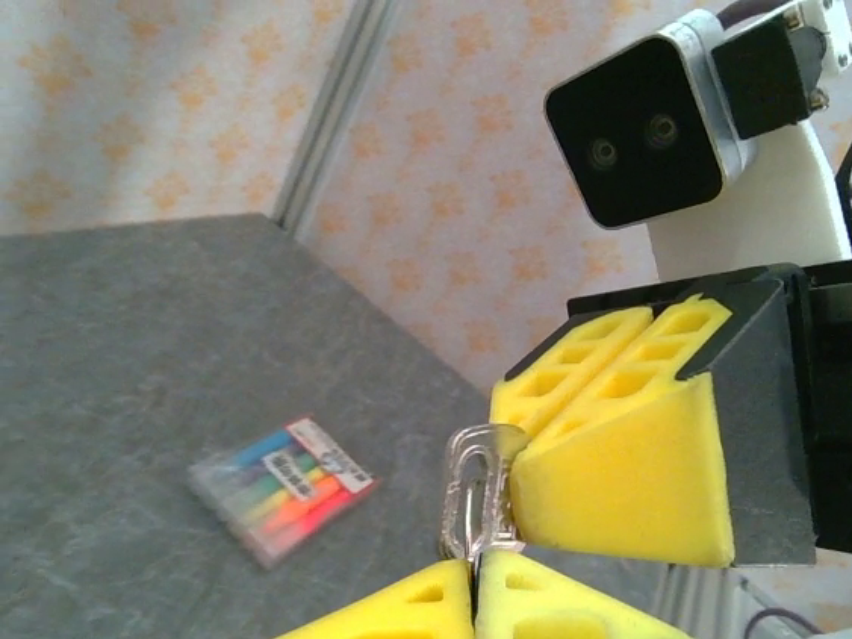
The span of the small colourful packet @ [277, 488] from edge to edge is 8.8 cm.
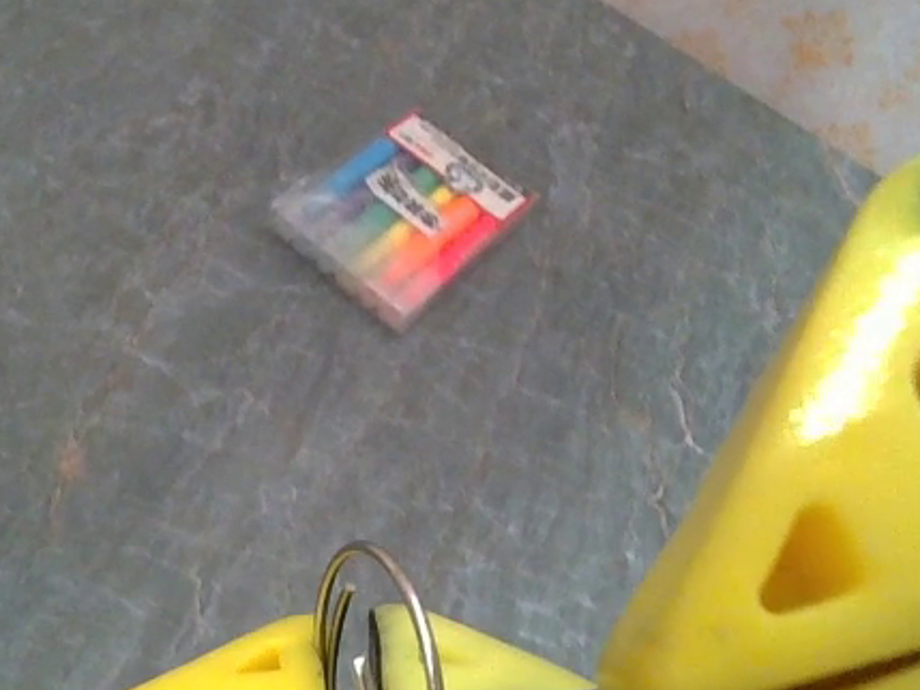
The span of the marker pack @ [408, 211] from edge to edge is 9.0 cm.
